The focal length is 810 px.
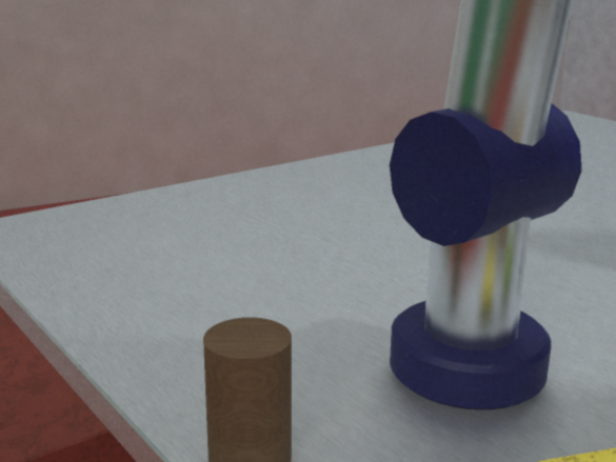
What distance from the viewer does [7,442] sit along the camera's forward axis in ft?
4.487

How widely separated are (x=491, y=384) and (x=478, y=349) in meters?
0.028

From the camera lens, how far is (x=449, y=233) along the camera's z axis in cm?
52.8

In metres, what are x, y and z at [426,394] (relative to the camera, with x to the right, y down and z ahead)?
(0.083, 0.113, 0.565)

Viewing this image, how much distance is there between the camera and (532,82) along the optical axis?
497 mm

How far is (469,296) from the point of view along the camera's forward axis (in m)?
0.553

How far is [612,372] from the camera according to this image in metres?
0.609

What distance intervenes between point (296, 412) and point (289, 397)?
0.261 feet

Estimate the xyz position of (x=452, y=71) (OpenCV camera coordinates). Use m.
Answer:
(0.092, -0.103, 0.522)

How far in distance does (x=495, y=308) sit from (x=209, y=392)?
0.207 metres

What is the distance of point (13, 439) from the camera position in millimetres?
1376

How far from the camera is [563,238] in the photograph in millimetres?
870

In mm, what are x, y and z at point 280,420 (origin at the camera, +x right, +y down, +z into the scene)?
(-16, 111, 475)

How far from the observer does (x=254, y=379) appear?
1.495ft

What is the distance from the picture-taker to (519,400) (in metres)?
0.559
